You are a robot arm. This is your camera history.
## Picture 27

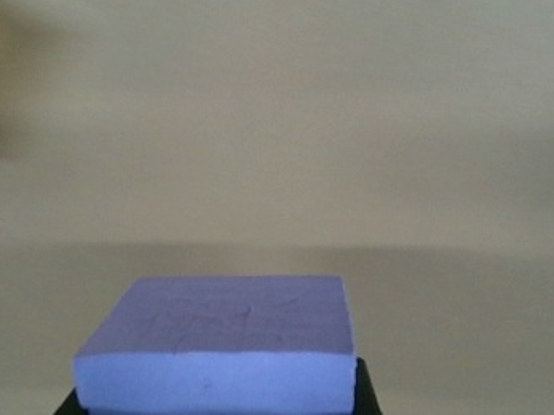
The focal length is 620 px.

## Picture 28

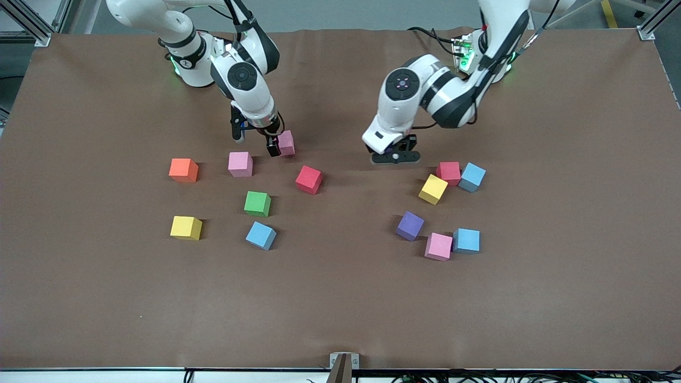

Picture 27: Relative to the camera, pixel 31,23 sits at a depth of 24.0 cm.
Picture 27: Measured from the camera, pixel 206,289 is 16.3 cm away.
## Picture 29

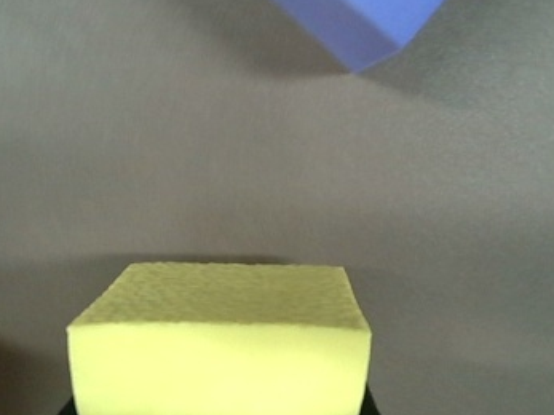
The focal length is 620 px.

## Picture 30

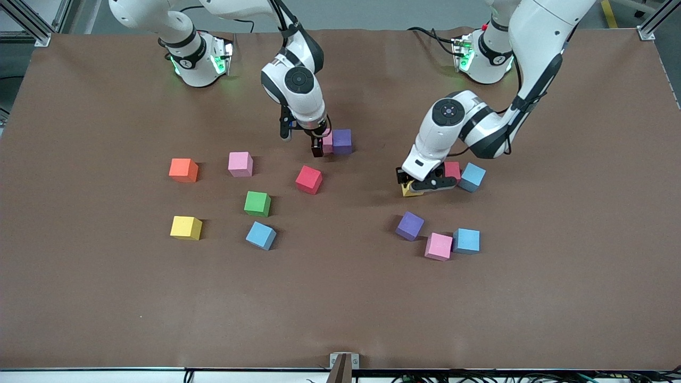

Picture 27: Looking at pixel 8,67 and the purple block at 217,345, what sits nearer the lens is the purple block at 217,345.
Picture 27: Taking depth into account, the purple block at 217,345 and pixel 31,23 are 17.5 cm apart.
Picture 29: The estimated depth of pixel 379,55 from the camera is 15.8 cm.
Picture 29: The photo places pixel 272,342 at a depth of 11.9 cm.
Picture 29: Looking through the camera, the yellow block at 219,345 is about 11.9 cm away.
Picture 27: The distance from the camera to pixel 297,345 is 12.7 cm.
